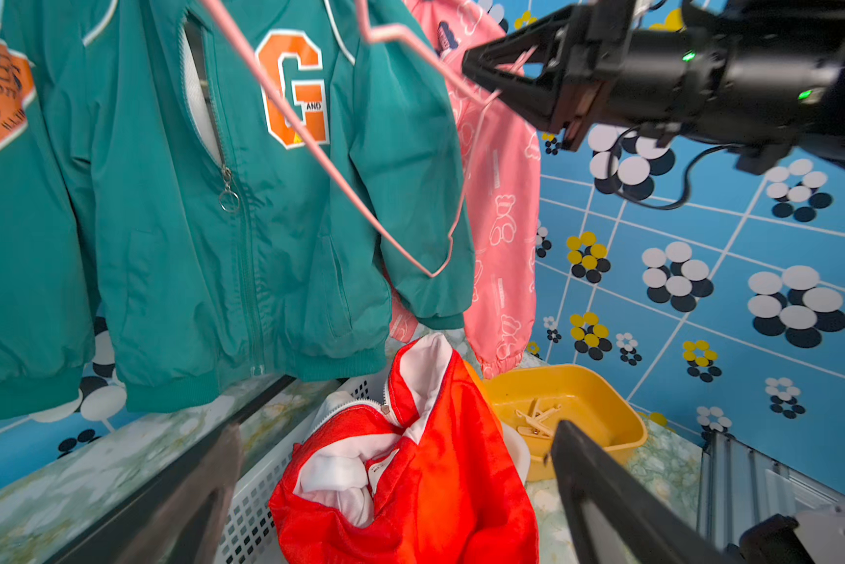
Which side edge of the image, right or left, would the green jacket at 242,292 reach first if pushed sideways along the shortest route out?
left
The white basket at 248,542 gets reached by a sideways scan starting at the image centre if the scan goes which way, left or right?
left
